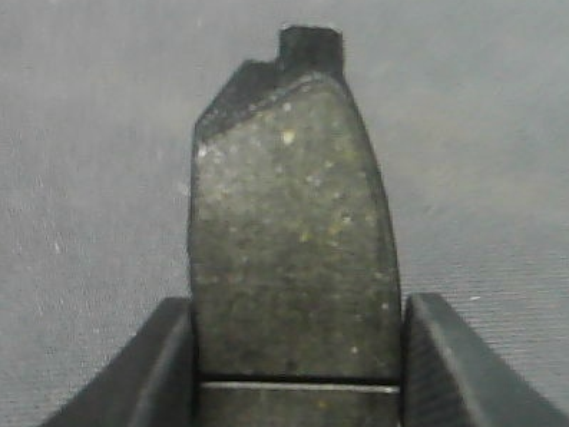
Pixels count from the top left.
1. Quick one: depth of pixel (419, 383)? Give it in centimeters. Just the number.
10.6
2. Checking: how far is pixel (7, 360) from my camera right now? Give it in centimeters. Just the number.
29.3
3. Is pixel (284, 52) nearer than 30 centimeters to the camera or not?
yep
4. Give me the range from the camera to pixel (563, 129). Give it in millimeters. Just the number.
359
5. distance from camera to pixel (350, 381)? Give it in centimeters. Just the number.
11.3
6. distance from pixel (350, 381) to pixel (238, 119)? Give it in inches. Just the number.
1.8
